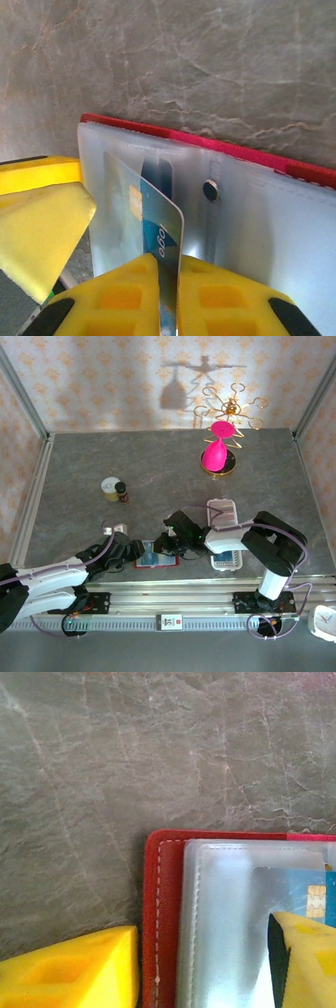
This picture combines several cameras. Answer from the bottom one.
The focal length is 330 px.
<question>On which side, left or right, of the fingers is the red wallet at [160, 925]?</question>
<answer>Left!</answer>
